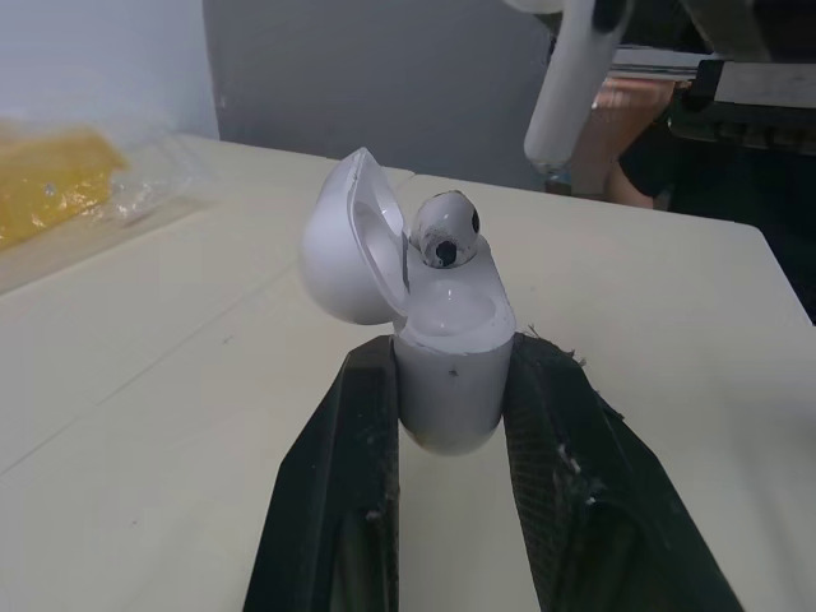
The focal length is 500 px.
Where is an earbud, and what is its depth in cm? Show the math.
Position in the image: (446, 222)
Opposite edges: (444, 193), (444, 268)
Size in pixels = 268 − 193 = 75 px
Real size ≈ 1.3 cm
Distance = focal length × real size / size in pixels = 500 × 1.3 / 75 = 8.7 cm
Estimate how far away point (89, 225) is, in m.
0.462
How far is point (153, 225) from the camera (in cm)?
46.8
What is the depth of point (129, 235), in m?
0.448
